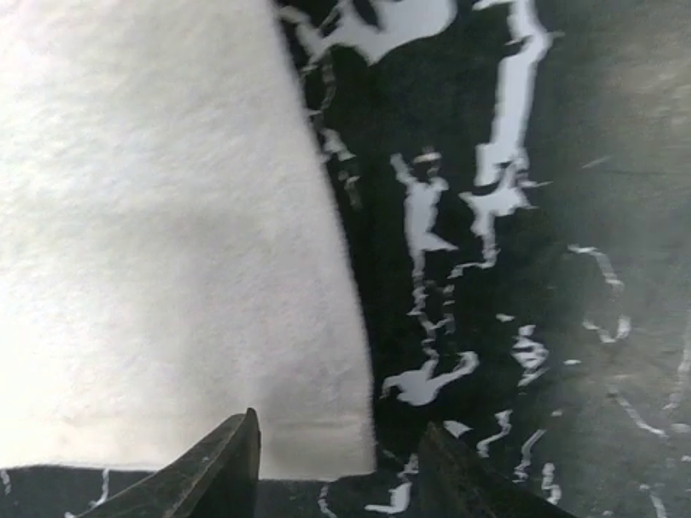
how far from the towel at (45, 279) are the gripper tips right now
81 mm

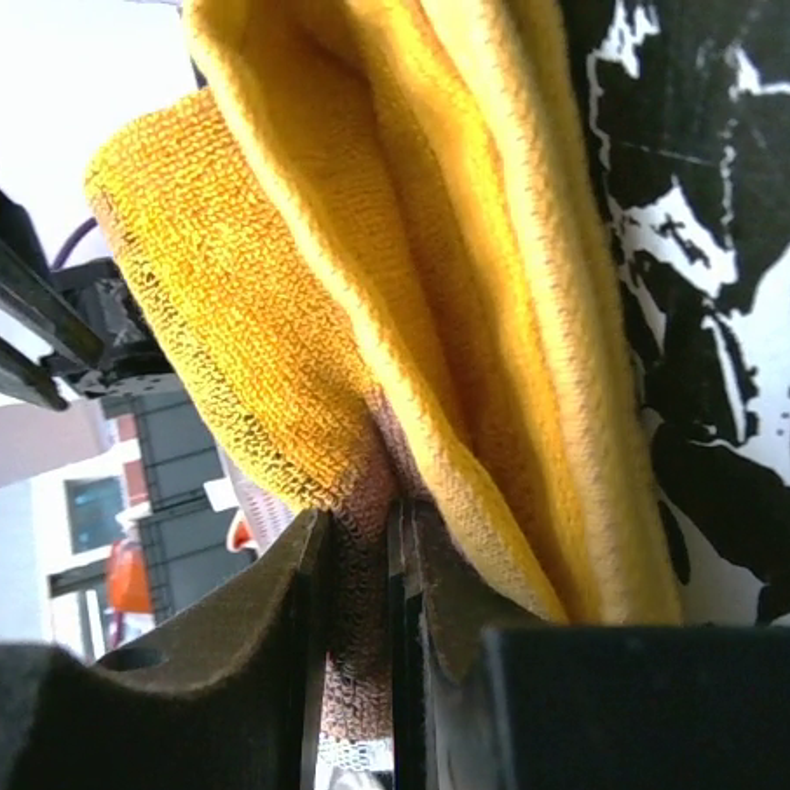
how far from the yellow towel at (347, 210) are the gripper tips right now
63 mm

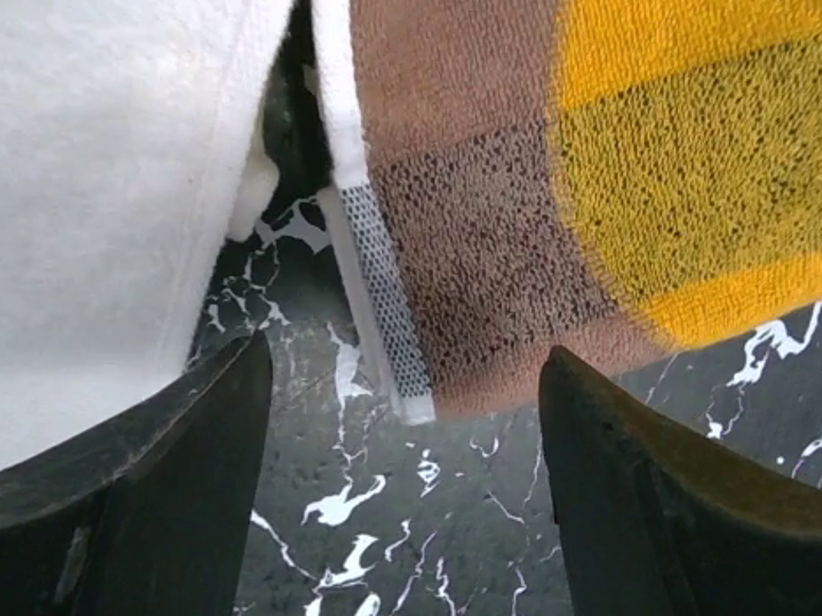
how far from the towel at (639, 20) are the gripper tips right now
86 mm

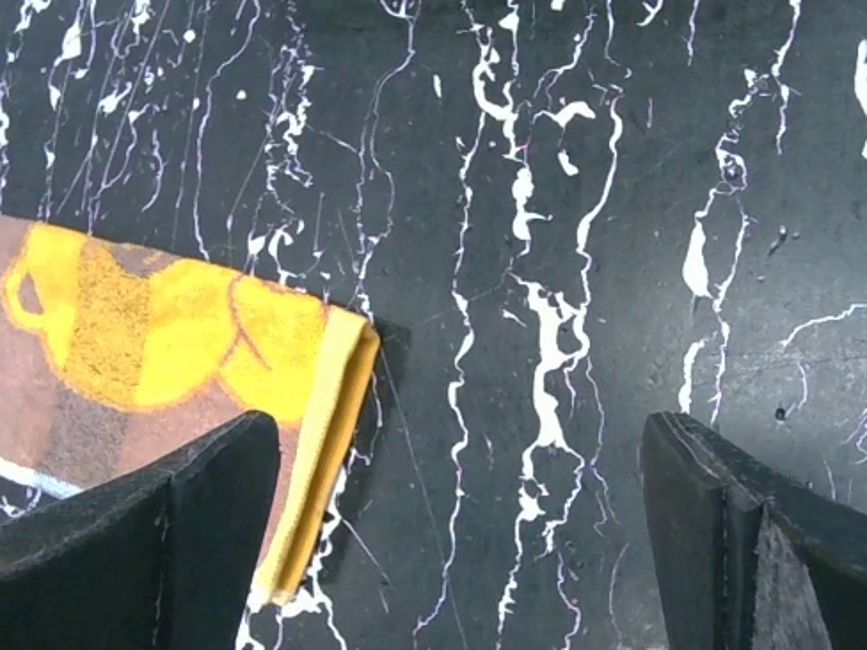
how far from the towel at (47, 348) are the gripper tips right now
312 mm

